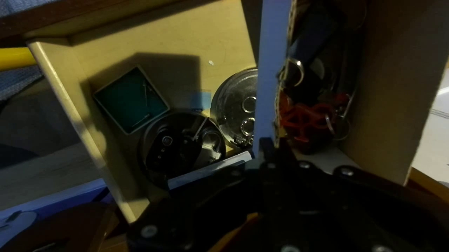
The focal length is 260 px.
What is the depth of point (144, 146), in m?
0.372
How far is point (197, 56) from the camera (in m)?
0.348
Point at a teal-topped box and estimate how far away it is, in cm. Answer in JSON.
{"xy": [130, 99], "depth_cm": 34.7}
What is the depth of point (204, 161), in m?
0.384
